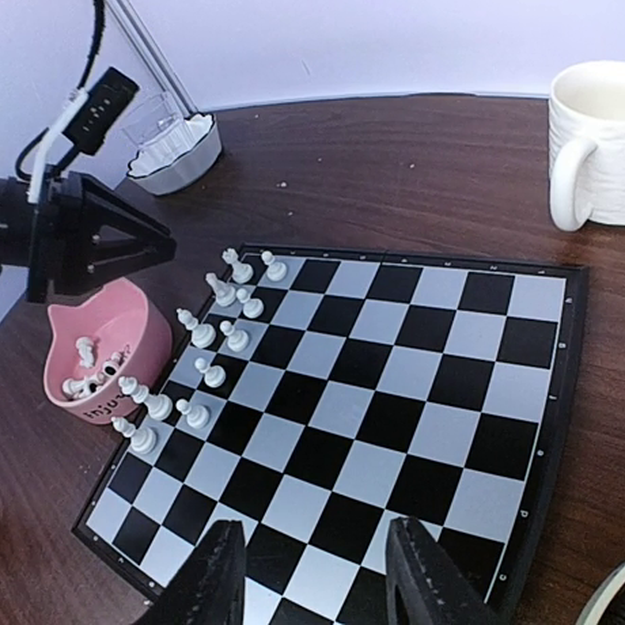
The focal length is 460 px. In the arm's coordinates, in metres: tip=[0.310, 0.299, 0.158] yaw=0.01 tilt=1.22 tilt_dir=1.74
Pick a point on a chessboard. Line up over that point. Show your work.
Chessboard: pixel (400, 386)
Spot straight below the gripper: (435, 596)
Error right in the image ≈ -0.002 m
Error up in the image ≈ 0.116 m
Image right, in the arm's axes = (cos(yaw), sin(yaw)) = (cos(0.01), sin(0.01)) = (1.000, 0.010)
Image up, in the arm's axes = (-sin(yaw), cos(yaw)) = (-0.010, 1.000)
Move = error right × image right + error up × image up = -0.002 × (1.000, 0.010) + 0.116 × (-0.010, 1.000) = (-0.003, 0.116) m
New position = tip + move = (0.310, 0.299) + (-0.003, 0.116) = (0.307, 0.415) m
Length of the move = √((-0.003)² + 0.116²) = 0.116 m
Lined up before moving (within 0.02 m)? 0.116 ≥ 0.02, so no
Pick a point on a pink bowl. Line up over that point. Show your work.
Pink bowl: pixel (118, 318)
Spot straight below the gripper: (435, 596)
Error right in the image ≈ -0.258 m
Error up in the image ≈ 0.255 m
Image right, in the arm's axes = (cos(yaw), sin(yaw)) = (cos(0.01), sin(0.01)) = (1.000, 0.010)
Image up, in the arm's axes = (-sin(yaw), cos(yaw)) = (-0.010, 1.000)
Move = error right × image right + error up × image up = -0.258 × (1.000, 0.010) + 0.255 × (-0.010, 1.000) = (-0.261, 0.252) m
New position = tip + move = (0.310, 0.299) + (-0.261, 0.252) = (0.049, 0.551) m
Length of the move = √((-0.261)² + 0.252²) = 0.363 m
Lined up before moving (within 0.02 m)? 0.363 ≥ 0.02, so no
